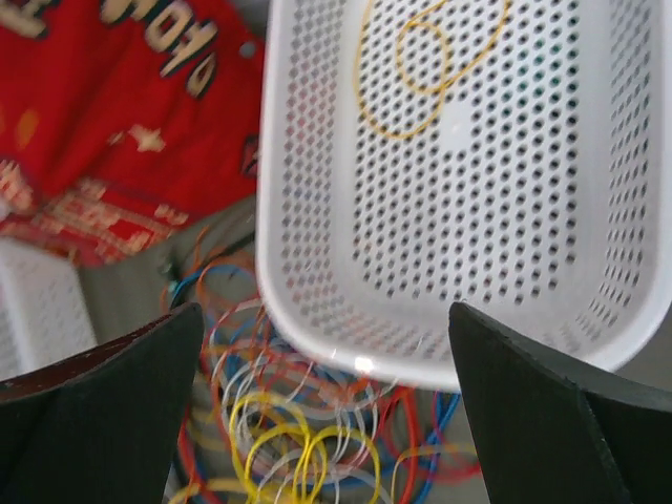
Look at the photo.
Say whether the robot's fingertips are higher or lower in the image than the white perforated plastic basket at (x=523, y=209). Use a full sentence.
In the image, the robot's fingertips appear lower than the white perforated plastic basket at (x=523, y=209).

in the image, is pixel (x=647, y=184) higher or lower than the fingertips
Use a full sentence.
In the image, pixel (x=647, y=184) appears higher than the fingertips.

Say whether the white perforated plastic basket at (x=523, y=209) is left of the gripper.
No.

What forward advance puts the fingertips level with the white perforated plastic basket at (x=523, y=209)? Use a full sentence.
Depth-wise, along the approach, the white perforated plastic basket at (x=523, y=209) lies in front of the fingers by 5.3 inches.

